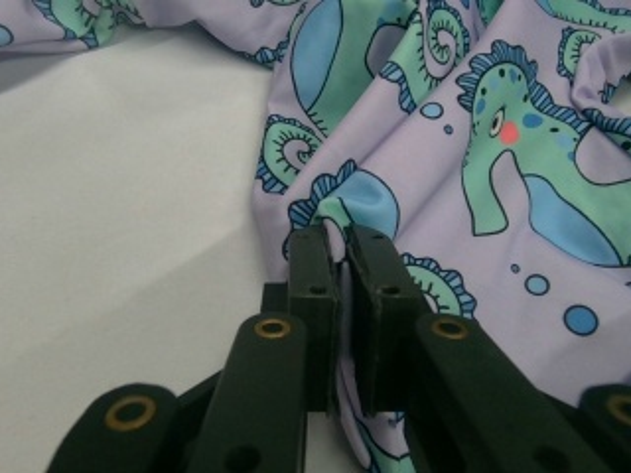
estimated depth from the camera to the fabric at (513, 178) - 13.6 cm
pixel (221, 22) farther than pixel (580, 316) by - 2.7 cm
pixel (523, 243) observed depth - 12.5 cm
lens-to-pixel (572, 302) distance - 11.6 cm
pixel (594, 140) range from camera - 15.3 cm
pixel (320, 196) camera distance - 10.2 cm
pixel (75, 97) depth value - 12.6 cm
